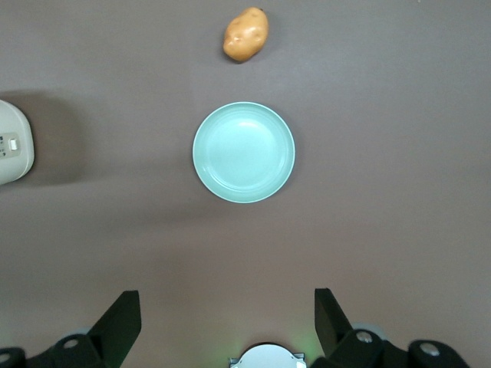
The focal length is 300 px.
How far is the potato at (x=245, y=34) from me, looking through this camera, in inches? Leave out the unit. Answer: 19.6
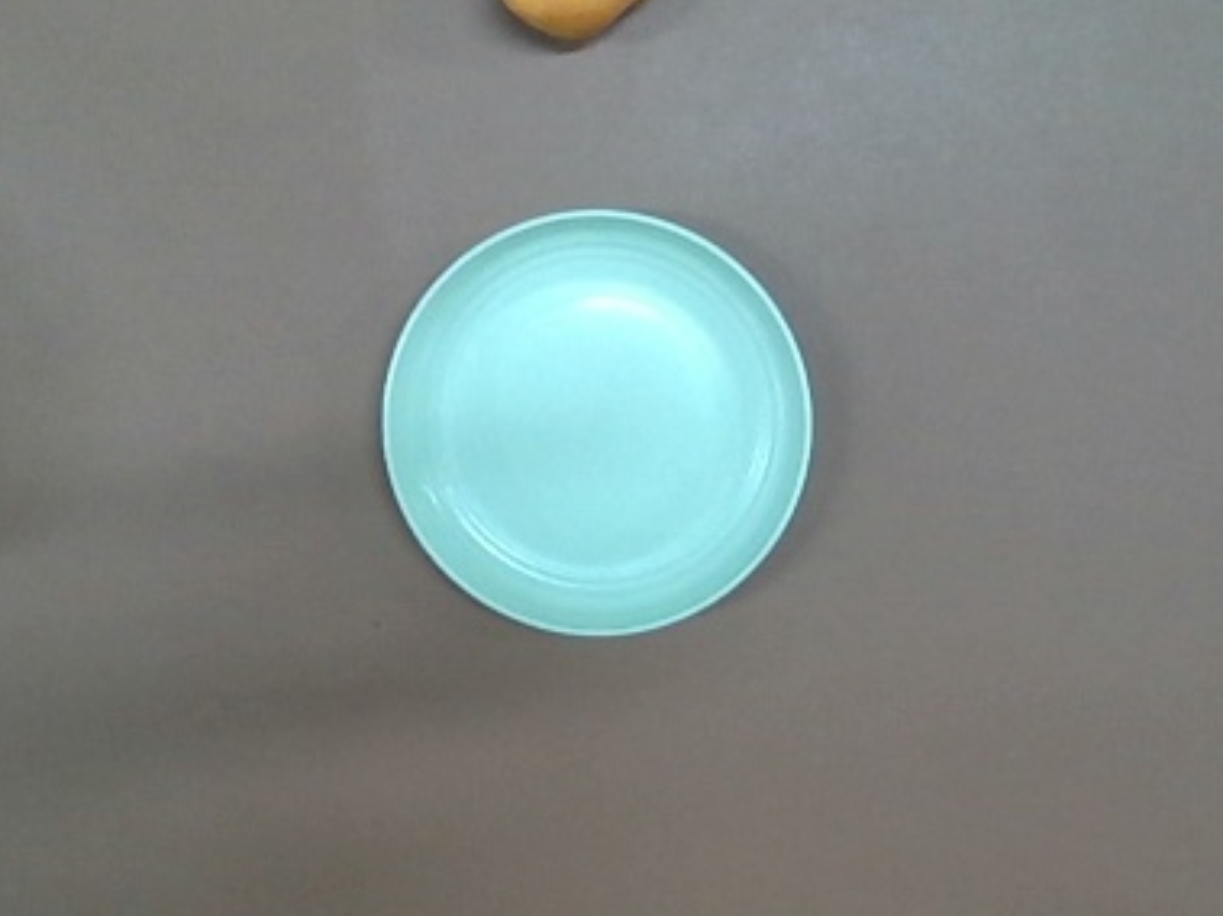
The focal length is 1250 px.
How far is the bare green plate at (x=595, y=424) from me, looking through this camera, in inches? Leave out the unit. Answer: 23.1
